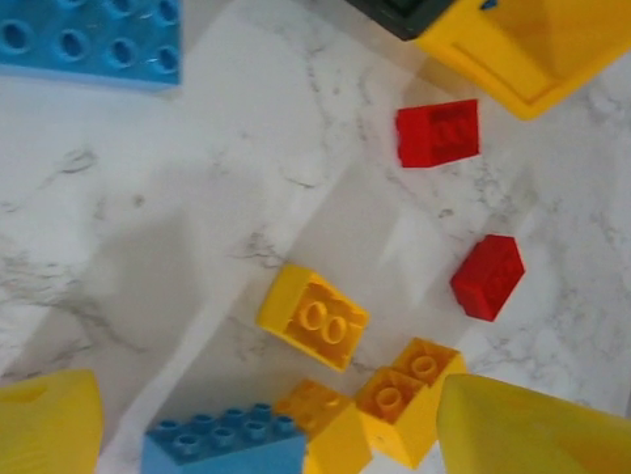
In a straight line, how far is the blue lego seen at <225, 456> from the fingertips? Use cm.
12 cm
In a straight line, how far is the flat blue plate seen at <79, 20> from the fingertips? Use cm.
13 cm
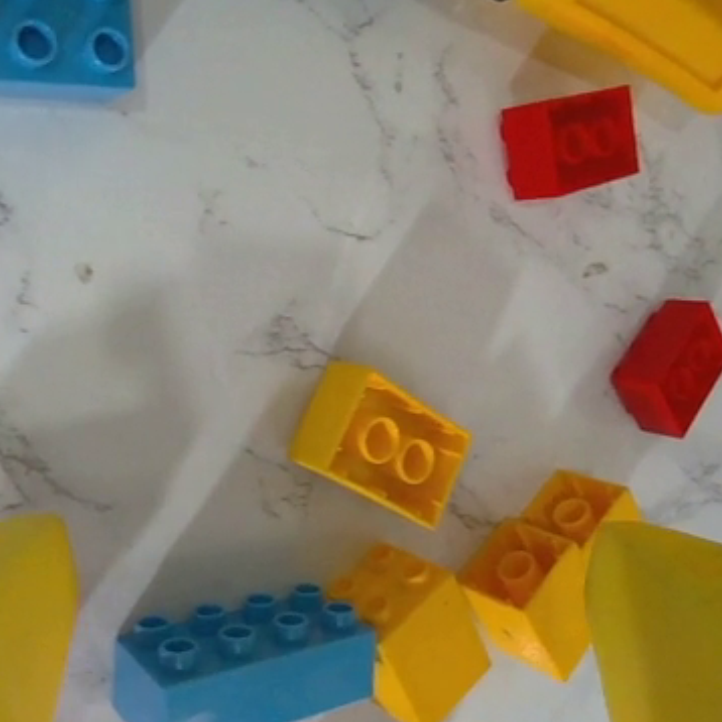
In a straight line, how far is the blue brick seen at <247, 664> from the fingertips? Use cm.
11 cm
